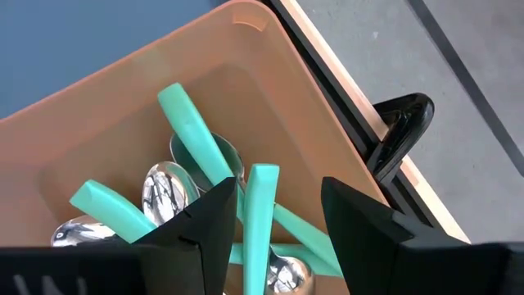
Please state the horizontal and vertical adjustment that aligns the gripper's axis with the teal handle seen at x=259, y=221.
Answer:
1.1 cm left and 5.0 cm down
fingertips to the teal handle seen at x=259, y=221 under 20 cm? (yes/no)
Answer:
yes
